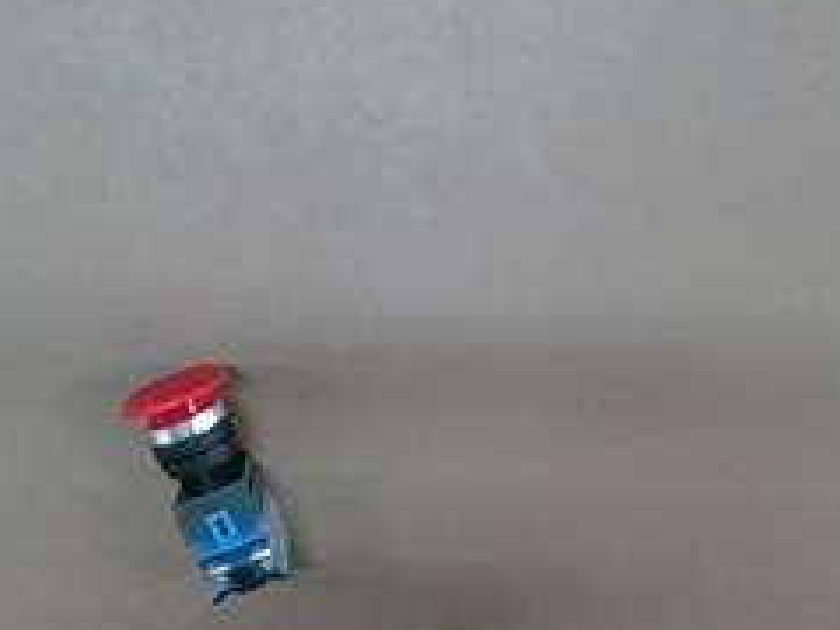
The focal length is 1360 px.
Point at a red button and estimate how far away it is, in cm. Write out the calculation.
Position in the image: (183, 393)
Endpoints: (134, 419), (228, 372)
Span in the image = √((228 − 134)² + (419 − 372)²) = 105 px
True span ≈ 3.7 cm
Distance = focal length × true span / span in the image = 1360 × 3.7 / 105 = 47.9 cm
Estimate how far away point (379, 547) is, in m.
0.510
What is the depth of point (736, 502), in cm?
50.7
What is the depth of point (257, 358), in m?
0.494
